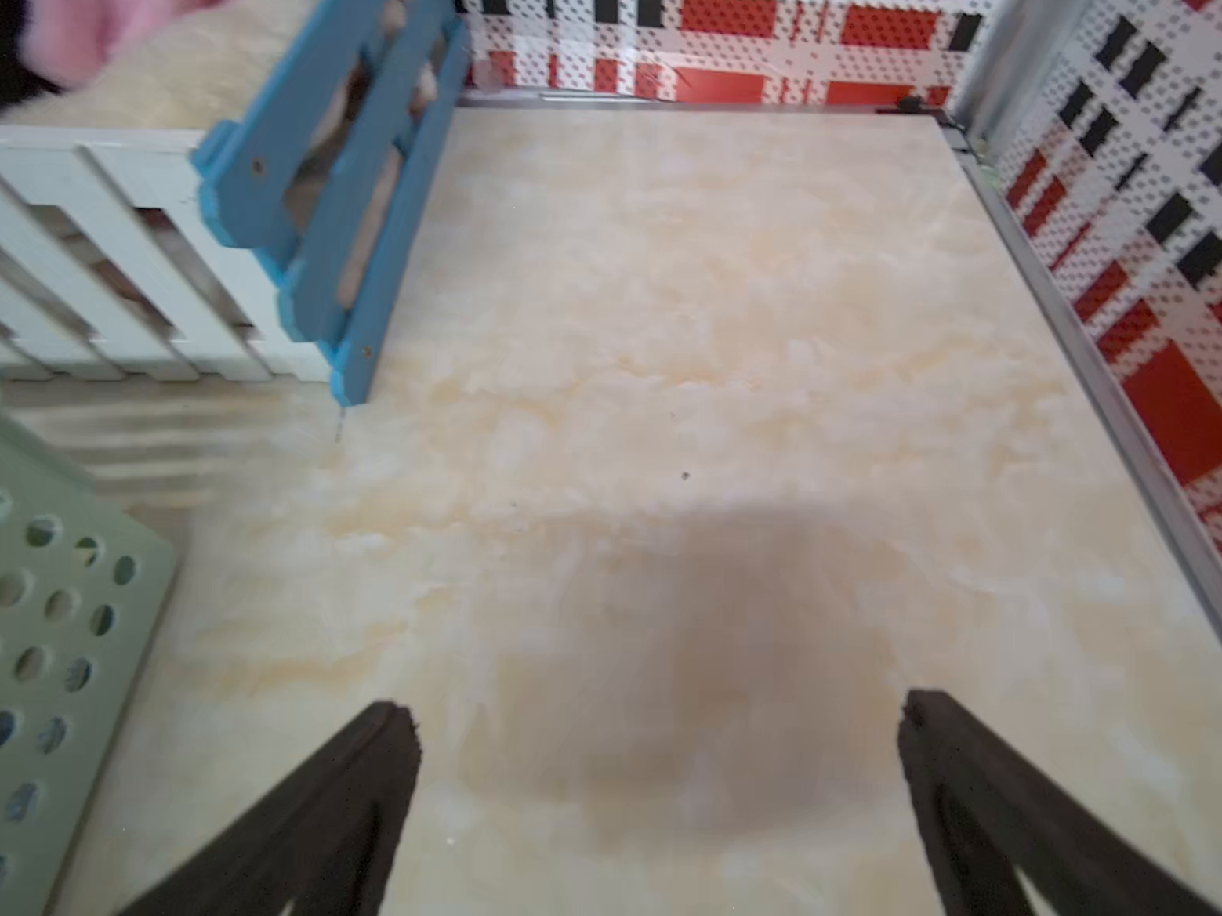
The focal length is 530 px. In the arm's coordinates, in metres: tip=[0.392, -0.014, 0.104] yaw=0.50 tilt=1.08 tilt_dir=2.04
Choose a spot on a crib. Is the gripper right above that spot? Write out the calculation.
Crib: pixel (351, 220)
Spot straight below the gripper: (634, 784)
Gap right in the picture ≈ -0.119 m
Gap up in the picture ≈ 0.176 m
Picture right, in the arm's axes = (cos(yaw), sin(yaw)) = (cos(0.50), sin(0.50)) = (0.878, 0.479)
Picture up, in the arm's axes = (-sin(yaw), cos(yaw)) = (-0.479, 0.878)
Move = gap right · picture right + gap up · picture up = -0.119 · (0.878, 0.479) + 0.176 · (-0.479, 0.878) = (-0.189, 0.098) m
New position = tip + move = (0.392, -0.014) + (-0.189, 0.098) = (0.203, 0.084) m
Length of the move = √((-0.189)² + 0.098²) = 0.213 m
Lined up (within 0.02 m)? 0.213 ≥ 0.02, so no
